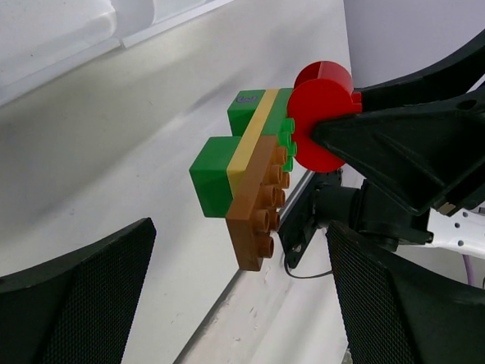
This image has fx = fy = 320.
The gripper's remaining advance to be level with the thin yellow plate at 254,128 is 5.2 centimeters.
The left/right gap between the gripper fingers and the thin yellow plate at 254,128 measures 0.7 centimeters to the right.
